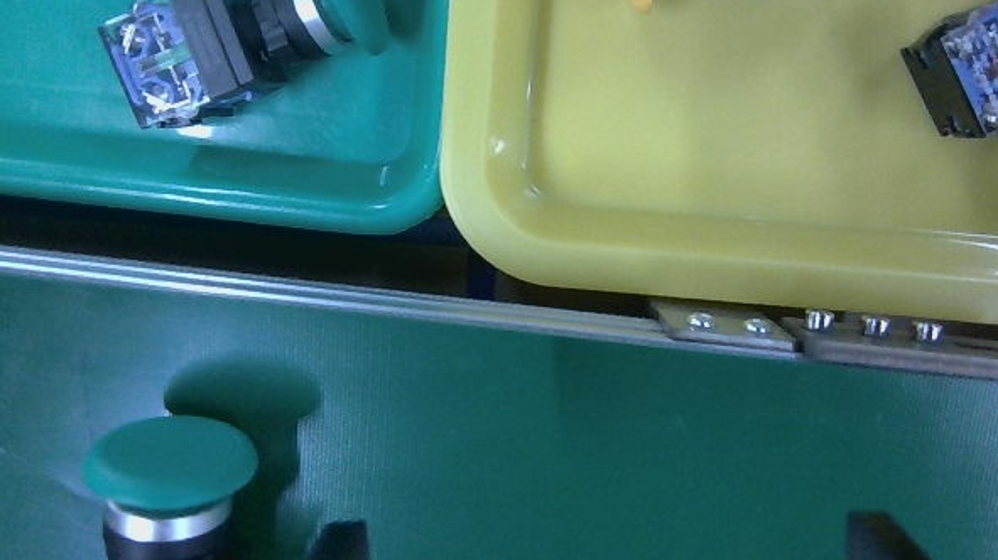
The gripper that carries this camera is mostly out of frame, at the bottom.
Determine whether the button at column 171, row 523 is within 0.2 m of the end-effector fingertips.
Yep.

